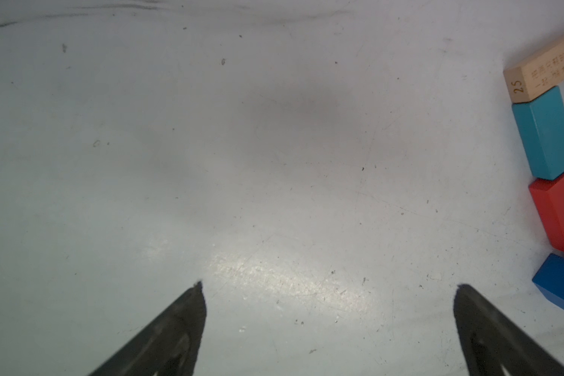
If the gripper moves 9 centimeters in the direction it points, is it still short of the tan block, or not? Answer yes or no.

yes

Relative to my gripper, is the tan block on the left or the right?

right

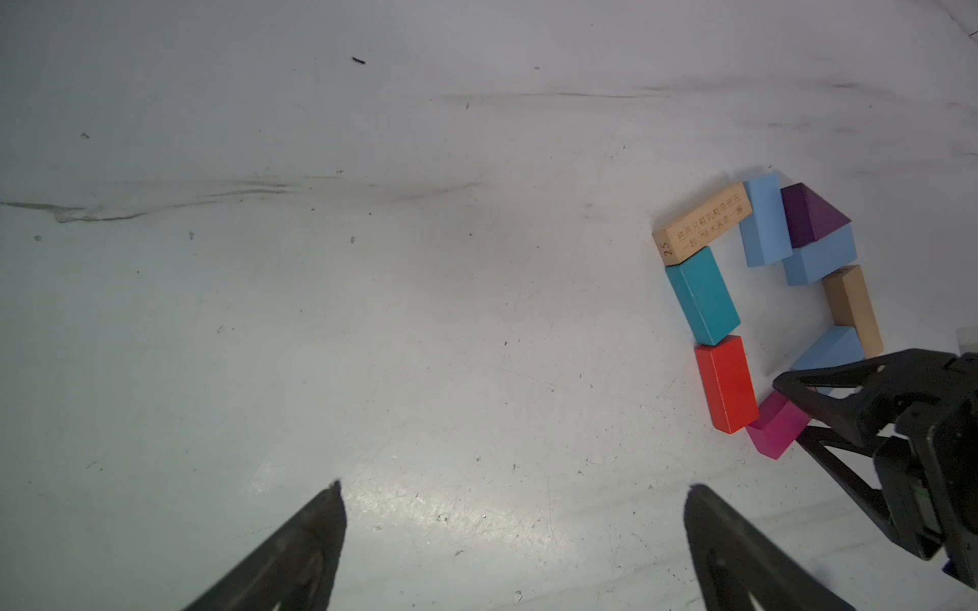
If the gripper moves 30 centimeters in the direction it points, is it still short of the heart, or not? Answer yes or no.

no

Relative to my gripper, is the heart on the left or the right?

right

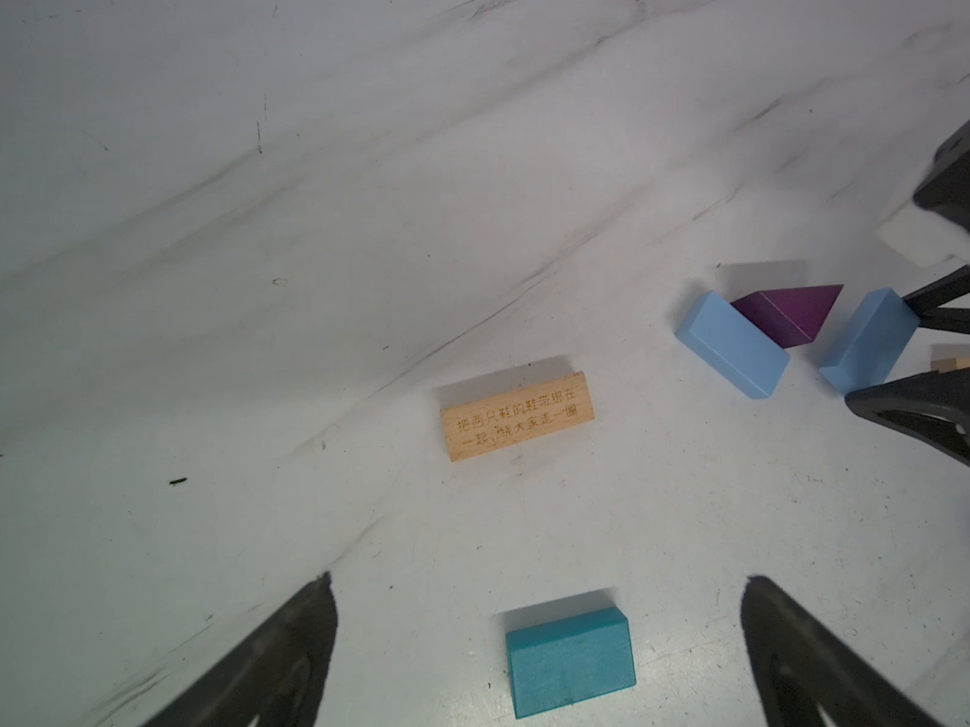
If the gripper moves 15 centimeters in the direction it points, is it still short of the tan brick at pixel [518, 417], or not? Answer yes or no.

no

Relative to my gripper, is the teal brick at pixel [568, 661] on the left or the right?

right

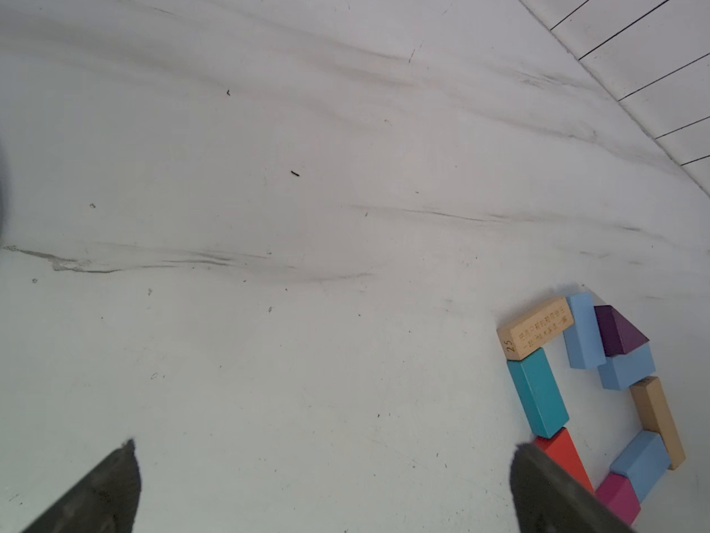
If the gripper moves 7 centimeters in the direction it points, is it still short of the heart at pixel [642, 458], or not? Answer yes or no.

yes

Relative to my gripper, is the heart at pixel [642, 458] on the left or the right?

right

